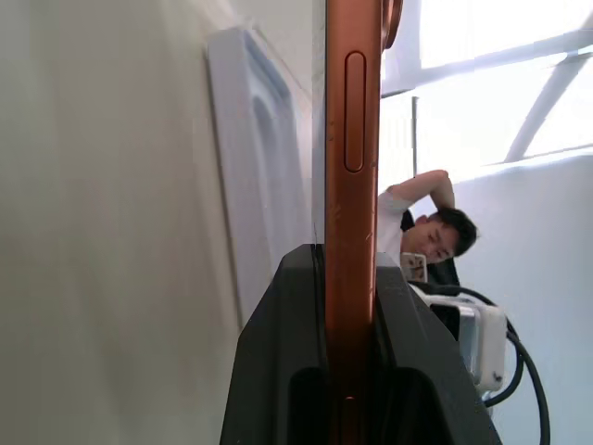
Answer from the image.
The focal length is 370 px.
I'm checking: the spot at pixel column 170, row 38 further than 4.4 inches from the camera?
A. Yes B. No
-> A
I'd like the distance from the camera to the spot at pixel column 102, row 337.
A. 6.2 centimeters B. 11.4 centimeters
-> B
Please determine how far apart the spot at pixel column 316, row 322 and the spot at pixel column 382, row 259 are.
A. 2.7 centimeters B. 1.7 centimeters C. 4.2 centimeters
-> A
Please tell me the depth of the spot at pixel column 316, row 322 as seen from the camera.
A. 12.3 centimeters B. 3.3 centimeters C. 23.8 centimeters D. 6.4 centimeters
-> D
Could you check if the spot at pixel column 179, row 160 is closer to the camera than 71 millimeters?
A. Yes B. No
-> B
